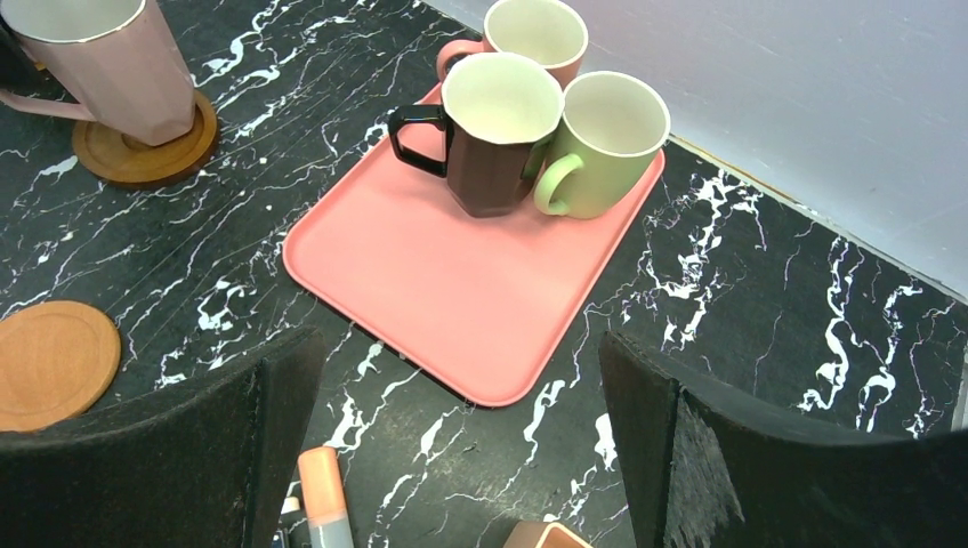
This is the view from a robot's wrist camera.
Looking at the gripper, is the pink cup at (102, 40) off to its left or its right? Return JSON.
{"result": "left"}
Please estimate the fingertips' distance from the brown coaster at (136, 166). Report lengths in centimetres. Return JSON.
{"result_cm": 38.6}
If the end effector travels 10 centimetres straight along where it's pointed, does it stop short of the pink cup at (102, 40)? Return JSON.
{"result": true}
